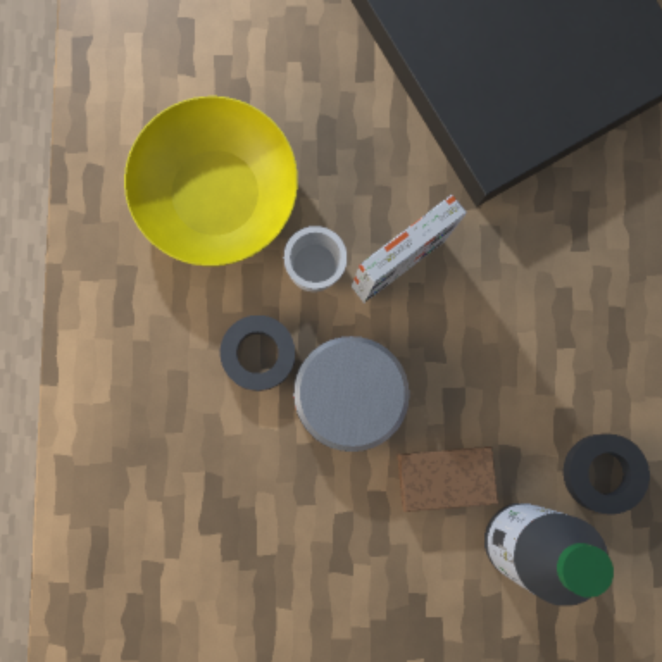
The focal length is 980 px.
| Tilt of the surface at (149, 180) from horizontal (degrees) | 43 deg |
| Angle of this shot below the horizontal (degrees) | 83 deg |
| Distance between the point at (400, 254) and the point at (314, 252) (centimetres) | 11.1 cm |
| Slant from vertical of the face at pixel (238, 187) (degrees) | 90 deg |
